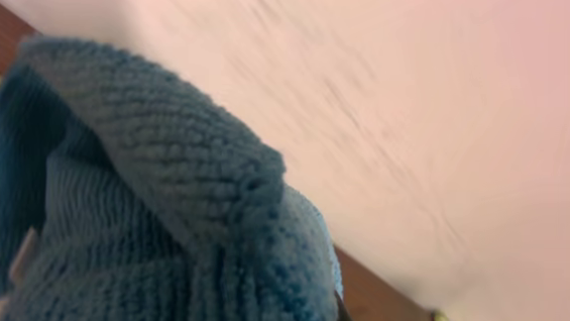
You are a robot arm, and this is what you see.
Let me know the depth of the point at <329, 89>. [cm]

approximately 31.7 centimeters

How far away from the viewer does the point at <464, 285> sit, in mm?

approximately 616 millimeters

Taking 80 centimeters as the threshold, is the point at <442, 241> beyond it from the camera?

no

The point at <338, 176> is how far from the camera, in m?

approximately 0.409 meters

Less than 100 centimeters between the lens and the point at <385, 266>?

yes

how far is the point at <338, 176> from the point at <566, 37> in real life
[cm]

approximately 24.9 centimeters

